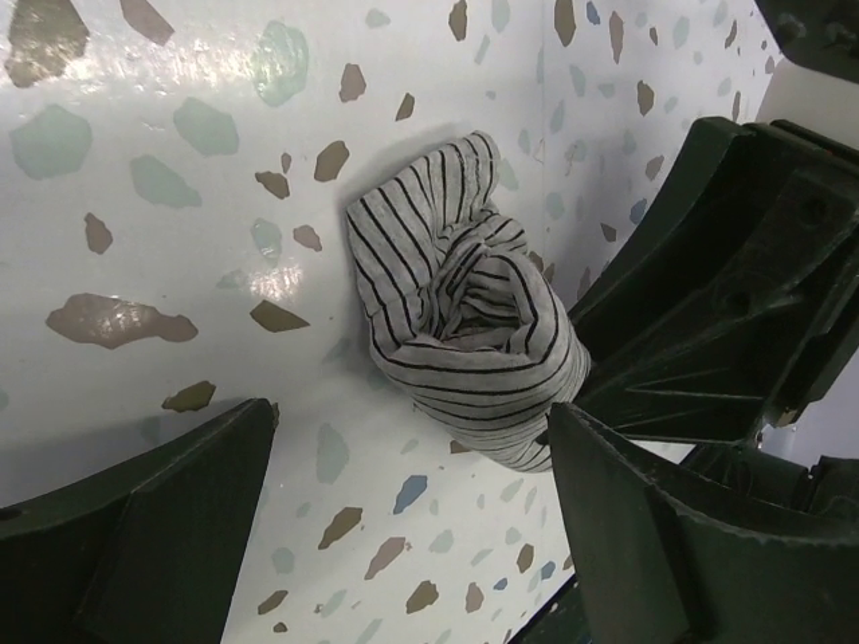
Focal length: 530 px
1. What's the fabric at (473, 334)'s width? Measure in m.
0.058m
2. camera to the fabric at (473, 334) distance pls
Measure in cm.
16.8cm
